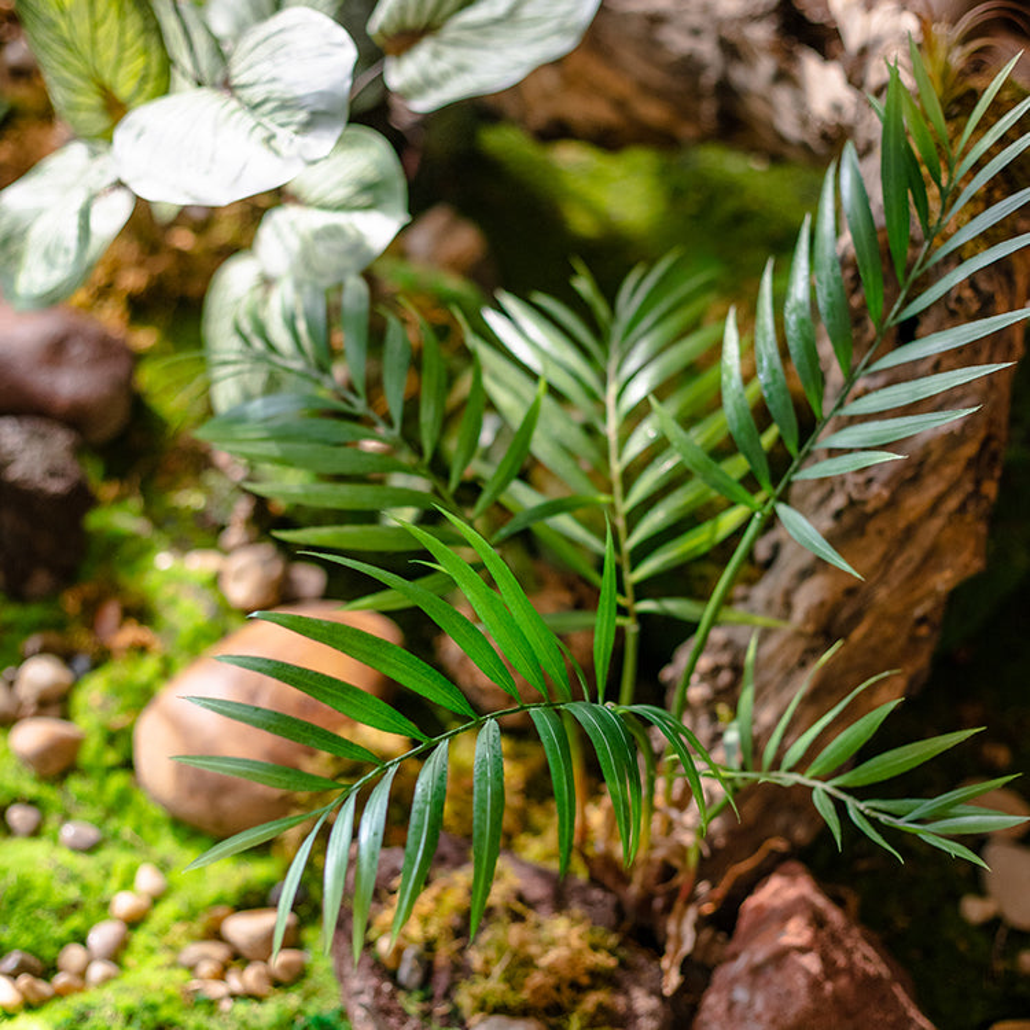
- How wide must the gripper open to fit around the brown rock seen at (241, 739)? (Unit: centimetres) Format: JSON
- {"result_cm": 7.8}
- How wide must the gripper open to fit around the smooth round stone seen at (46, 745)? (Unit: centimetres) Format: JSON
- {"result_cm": 2.8}
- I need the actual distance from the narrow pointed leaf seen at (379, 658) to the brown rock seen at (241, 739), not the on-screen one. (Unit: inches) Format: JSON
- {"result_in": 7.4}
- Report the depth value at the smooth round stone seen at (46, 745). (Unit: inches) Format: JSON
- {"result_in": 23.4}
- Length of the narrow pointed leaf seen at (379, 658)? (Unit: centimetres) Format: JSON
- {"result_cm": 7.4}
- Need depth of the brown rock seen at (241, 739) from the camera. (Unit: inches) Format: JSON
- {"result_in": 22.5}
